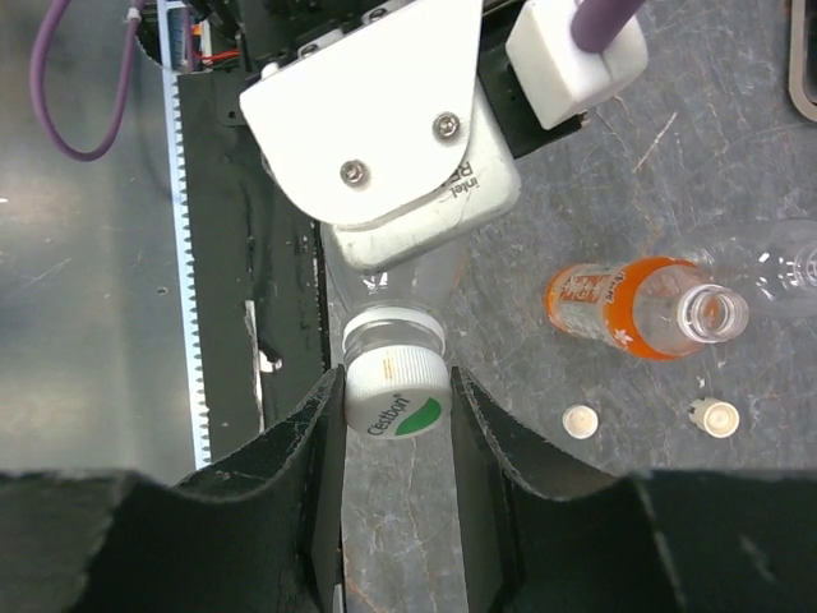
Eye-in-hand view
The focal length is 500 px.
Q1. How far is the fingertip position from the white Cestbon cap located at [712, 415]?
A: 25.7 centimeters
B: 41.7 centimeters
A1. B

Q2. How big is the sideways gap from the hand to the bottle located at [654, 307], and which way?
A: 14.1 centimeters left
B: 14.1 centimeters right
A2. B

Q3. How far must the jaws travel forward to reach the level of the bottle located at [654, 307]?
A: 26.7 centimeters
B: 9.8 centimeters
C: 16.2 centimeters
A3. B

